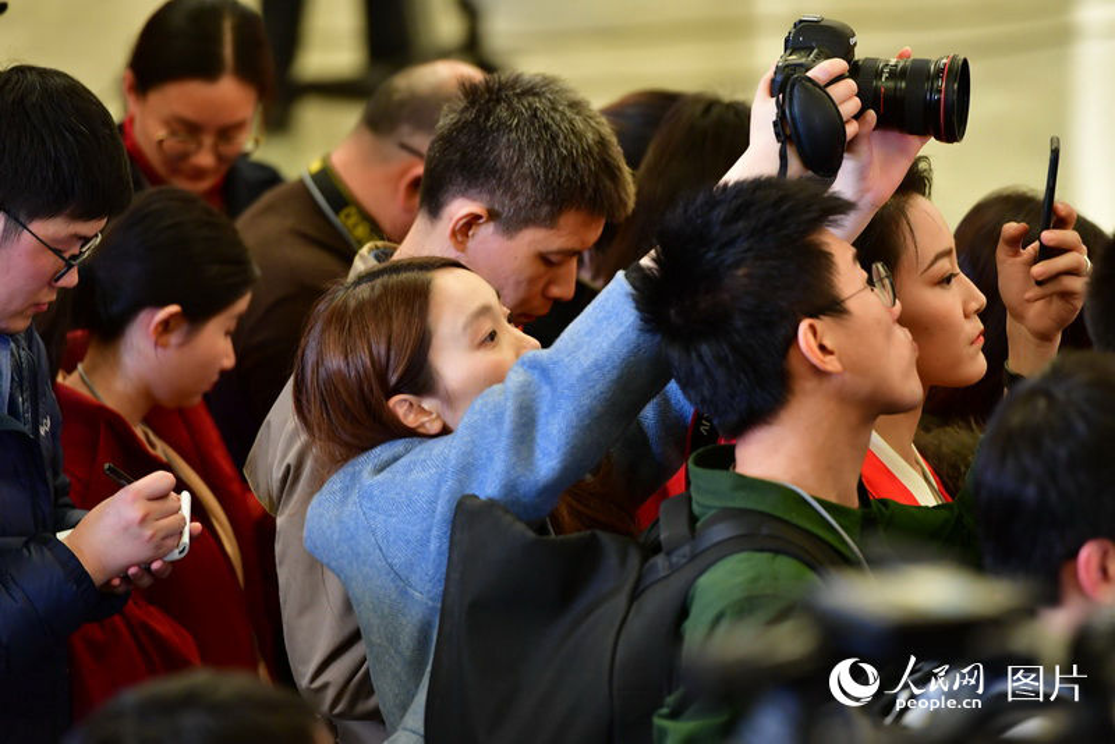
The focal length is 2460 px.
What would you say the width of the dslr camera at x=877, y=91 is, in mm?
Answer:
It measures about 135 mm.
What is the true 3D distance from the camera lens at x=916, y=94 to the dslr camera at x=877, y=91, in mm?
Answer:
Straight line: 38 mm.
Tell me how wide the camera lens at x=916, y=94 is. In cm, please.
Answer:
Looks like 6.8 cm.
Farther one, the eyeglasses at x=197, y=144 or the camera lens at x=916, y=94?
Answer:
The eyeglasses, it's more distant.
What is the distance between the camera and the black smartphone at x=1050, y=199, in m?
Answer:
Estimated at 2.477 m.
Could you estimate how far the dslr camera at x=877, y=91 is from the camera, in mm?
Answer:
Depth: 2251 mm.
